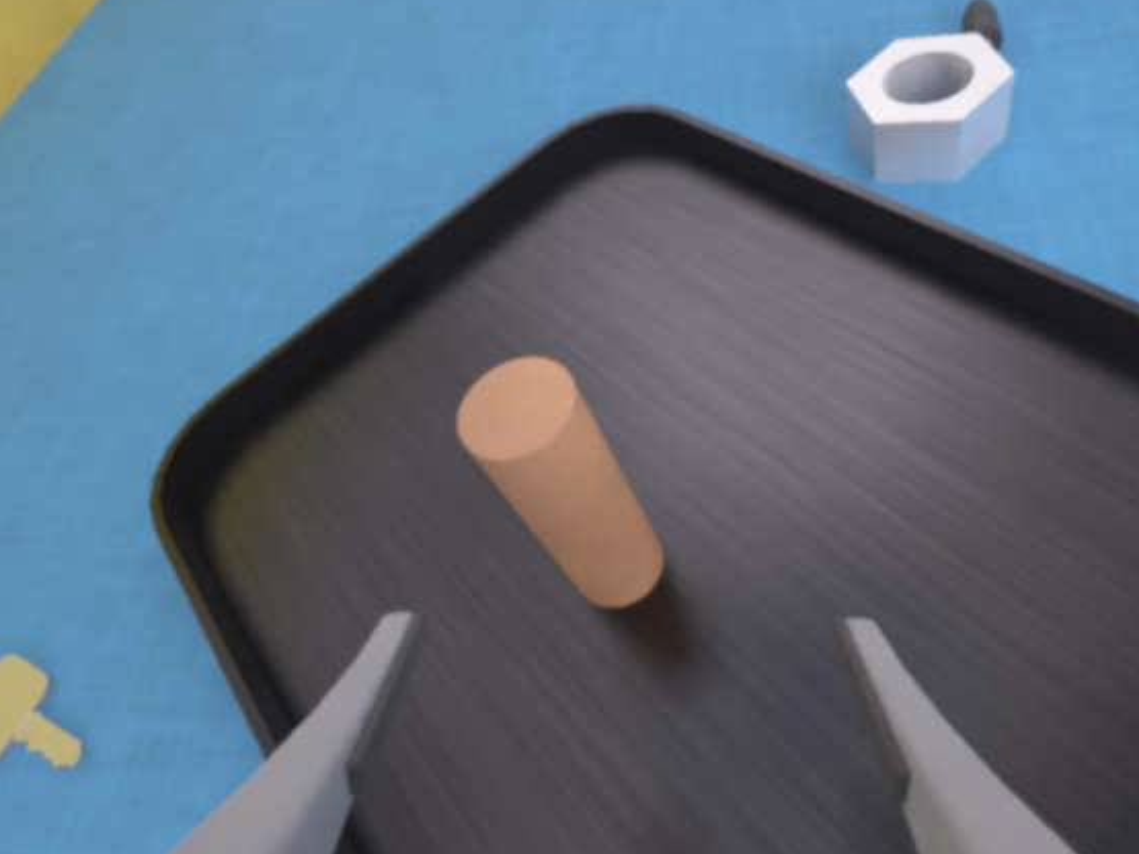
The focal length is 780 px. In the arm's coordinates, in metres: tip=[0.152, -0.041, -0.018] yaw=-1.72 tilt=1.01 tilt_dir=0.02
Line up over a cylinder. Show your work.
Cylinder: pixel (561, 477)
Going straight down, the gripper lands at: (714, 742)
Error right in the image ≈ -0.015 m
Error up in the image ≈ 0.032 m
Image right, in the arm's axes = (cos(yaw), sin(yaw)) = (cos(-1.72), sin(-1.72)) = (-0.149, -0.989)
Image up, in the arm's axes = (-sin(yaw), cos(yaw)) = (0.989, -0.149)
Move = error right × image right + error up × image up = -0.015 × (-0.149, -0.989) + 0.032 × (0.989, -0.149) = (0.034, 0.010) m
Goal = tip + move = (0.152, -0.041) + (0.034, 0.010) = (0.186, -0.031) m
Distance to move = √(0.034² + 0.010²) = 0.035 m
Lined up before the move (within 0.02 m)? 0.035 ≥ 0.02, so no
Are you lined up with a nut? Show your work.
Nut: pixel (936, 128)
Going straight down, the gripper lands at: (714, 742)
Error right in the image ≈ 0.072 m
Error up in the image ≈ 0.153 m
Image right, in the arm's axes = (cos(yaw), sin(yaw)) = (cos(-1.72), sin(-1.72)) = (-0.149, -0.989)
Image up, in the arm's axes = (-sin(yaw), cos(yaw)) = (0.989, -0.149)
Move = error right × image right + error up × image up = 0.072 × (-0.149, -0.989) + 0.153 × (0.989, -0.149) = (0.141, -0.094) m
Goal = tip + move = (0.152, -0.041) + (0.141, -0.094) = (0.293, -0.135) m
Distance to move = √(0.141² + (-0.094)²) = 0.169 m
Lined up (within 0.02 m)? 0.169 ≥ 0.02, so no
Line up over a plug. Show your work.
Plug: pixel (984, 21)
Going straight down, the gripper lands at: (714, 742)
Error right in the image ≈ 0.097 m
Error up in the image ≈ 0.209 m
Image right, in the arm's axes = (cos(yaw), sin(yaw)) = (cos(-1.72), sin(-1.72)) = (-0.149, -0.989)
Image up, in the arm's axes = (-sin(yaw), cos(yaw)) = (0.989, -0.149)
Move = error right × image right + error up × image up = 0.097 × (-0.149, -0.989) + 0.209 × (0.989, -0.149) = (0.192, -0.127) m
Goal = tip + move = (0.152, -0.041) + (0.192, -0.127) = (0.344, -0.168) m
Distance to move = √(0.192² + (-0.127)²) = 0.230 m
Lined up before the move (within 0.02 m)? 0.230 ≥ 0.02, so no
